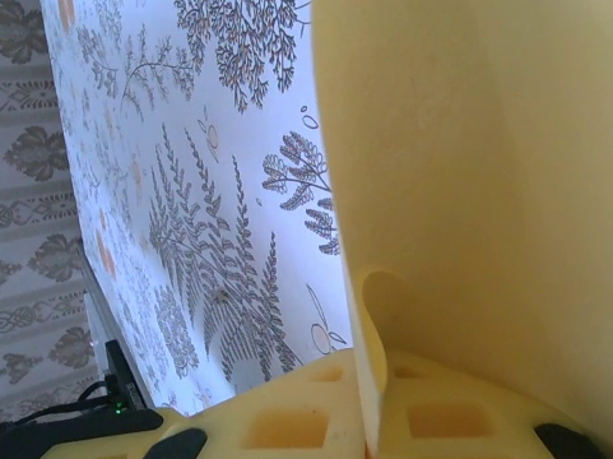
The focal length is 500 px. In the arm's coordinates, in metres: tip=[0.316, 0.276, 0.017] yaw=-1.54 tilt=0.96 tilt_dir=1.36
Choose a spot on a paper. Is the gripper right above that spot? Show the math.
Paper: pixel (563, 130)
Where the gripper would land: (401, 355)
Error right in the picture ≈ 0.031 m
Error up in the picture ≈ 0.048 m
Picture right, in the arm's axes = (cos(yaw), sin(yaw)) = (cos(-1.54), sin(-1.54)) = (0.031, -1.000)
Picture up, in the arm's axes = (-sin(yaw), cos(yaw)) = (1.000, 0.031)
Move = error right · picture right + error up · picture up = 0.031 · (0.031, -1.000) + 0.048 · (1.000, 0.031) = (0.049, -0.030) m
New position = tip + move = (0.316, 0.276) + (0.049, -0.030) = (0.365, 0.246) m
Length of the move = √(0.049² + (-0.030)²) = 0.057 m
Lined up (within 0.02 m)? 0.057 ≥ 0.02, so no
